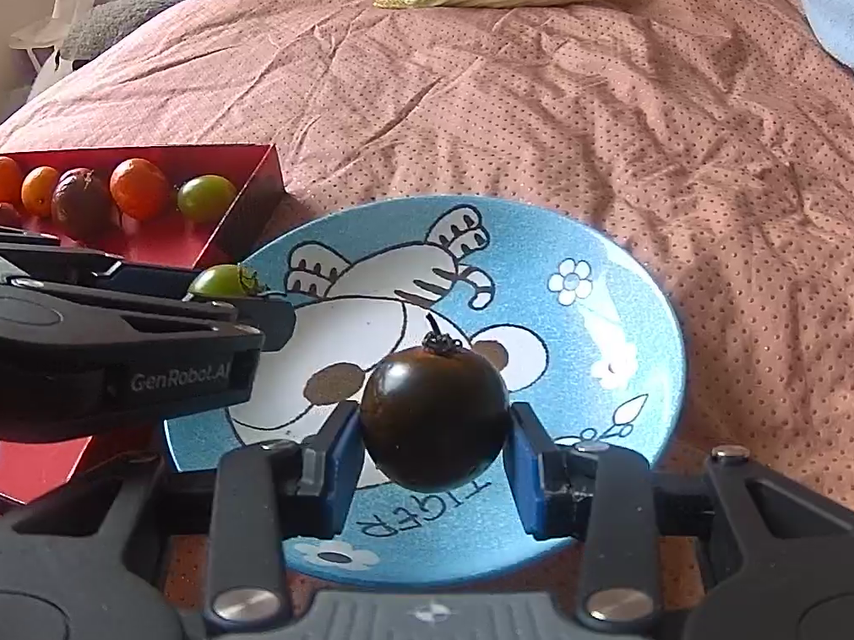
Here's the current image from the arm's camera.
If a flashlight at the green tomato @ (x=203, y=198) were aimed straight at the dark tomato @ (x=433, y=404), which way across the photo would its beam point, left or right? Right.
Does `assert z(the green tomato @ (x=203, y=198)) >= z(the dark tomato @ (x=433, y=404))` pass, with z the distance along the camera's optical axis? Yes.
Would a person facing the camera see the dark tomato @ (x=433, y=404) to the right of the green tomato @ (x=203, y=198)? No.
If the image is revealed gradually from the bottom up, which of the green tomato @ (x=203, y=198) or the dark tomato @ (x=433, y=404) appears last? The green tomato.
